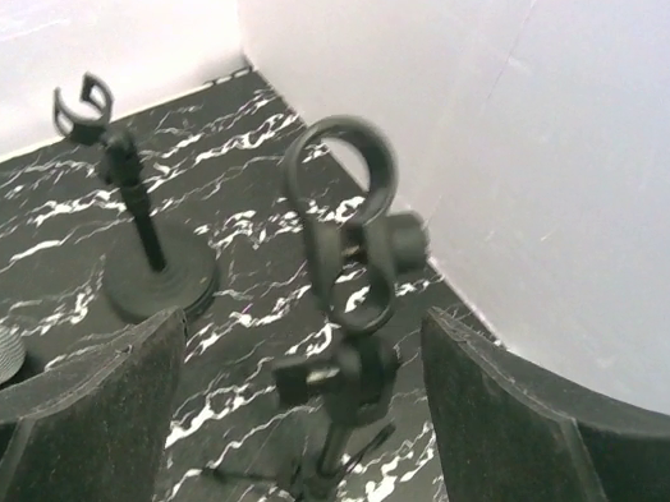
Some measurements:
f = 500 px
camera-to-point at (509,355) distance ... 0.109 m
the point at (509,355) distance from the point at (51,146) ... 0.631 m
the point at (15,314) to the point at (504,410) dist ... 0.504 m
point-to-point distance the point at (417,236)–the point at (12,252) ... 0.511 m
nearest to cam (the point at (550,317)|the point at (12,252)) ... the point at (550,317)
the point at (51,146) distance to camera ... 0.588 m
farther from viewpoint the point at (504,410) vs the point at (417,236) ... the point at (417,236)
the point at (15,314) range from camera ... 0.463 m
